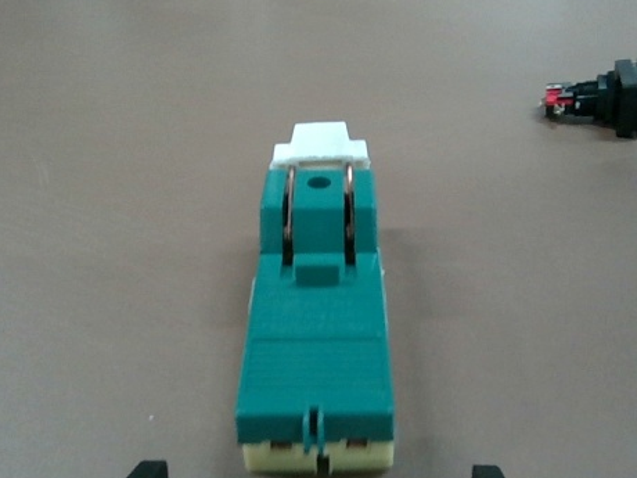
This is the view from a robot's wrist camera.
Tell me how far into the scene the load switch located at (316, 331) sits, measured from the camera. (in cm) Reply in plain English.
Seen from the camera, the load switch located at (316, 331) lies at a depth of 16.2 cm.
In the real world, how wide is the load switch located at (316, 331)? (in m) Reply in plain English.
The breadth of the load switch located at (316, 331) is about 0.043 m.
